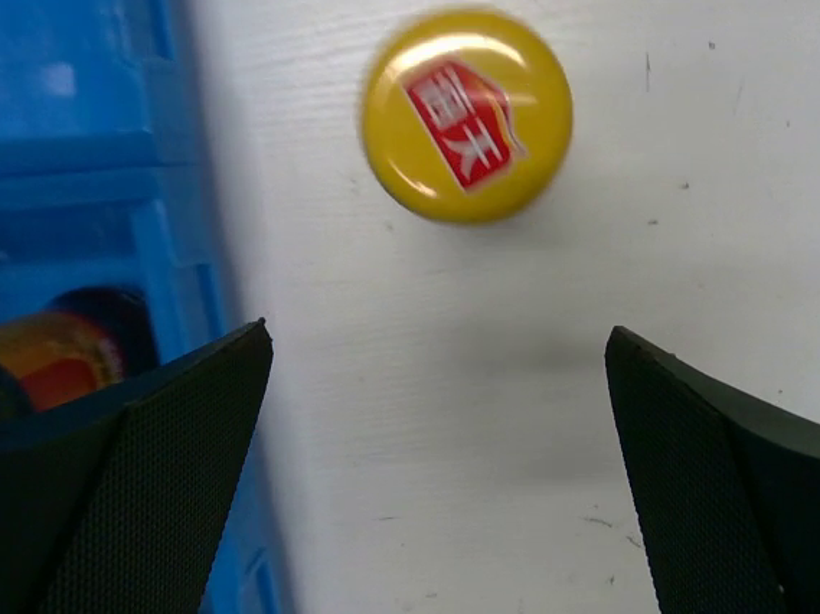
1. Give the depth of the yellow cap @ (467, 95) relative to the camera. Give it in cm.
8.2
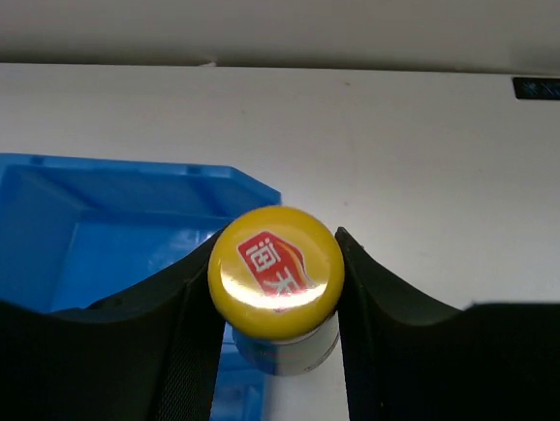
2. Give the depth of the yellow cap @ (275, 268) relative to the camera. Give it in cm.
9.2
